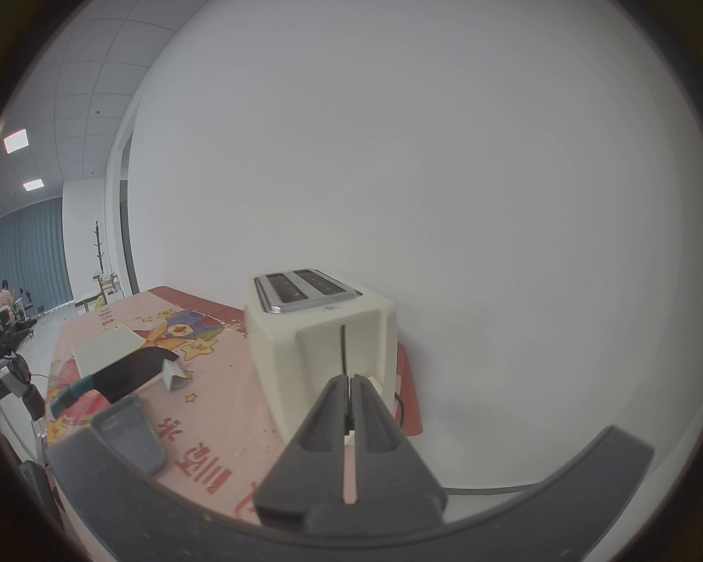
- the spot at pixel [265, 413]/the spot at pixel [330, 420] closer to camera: The spot at pixel [330, 420].
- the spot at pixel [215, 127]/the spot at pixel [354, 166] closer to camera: The spot at pixel [354, 166].
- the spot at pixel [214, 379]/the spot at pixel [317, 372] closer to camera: The spot at pixel [317, 372].
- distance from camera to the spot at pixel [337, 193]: 332 mm.
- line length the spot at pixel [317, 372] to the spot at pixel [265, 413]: 158 mm.
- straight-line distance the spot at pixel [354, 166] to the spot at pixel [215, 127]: 506 mm.
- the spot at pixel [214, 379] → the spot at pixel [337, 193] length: 393 mm.
